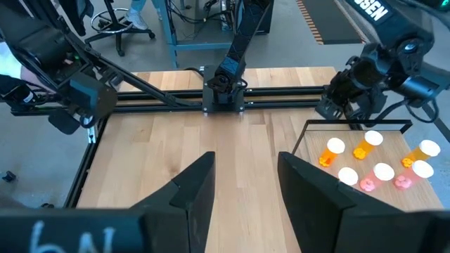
Aligning the claw with the pink bottle at pixel (420, 171) in the gripper's frame takes 0.29 meters right and 0.13 meters down.
The axial distance from the jaws to the pink bottle at pixel (420, 171) is 0.20 meters.
